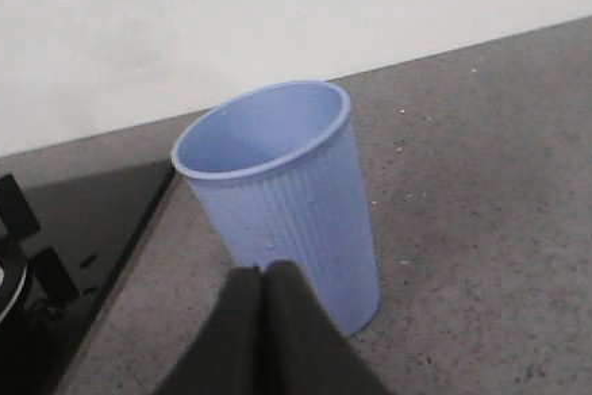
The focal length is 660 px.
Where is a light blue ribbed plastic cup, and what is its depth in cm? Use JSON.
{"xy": [285, 187], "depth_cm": 26.1}
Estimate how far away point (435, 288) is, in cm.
32.1
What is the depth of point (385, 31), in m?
0.57
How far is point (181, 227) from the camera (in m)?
0.45
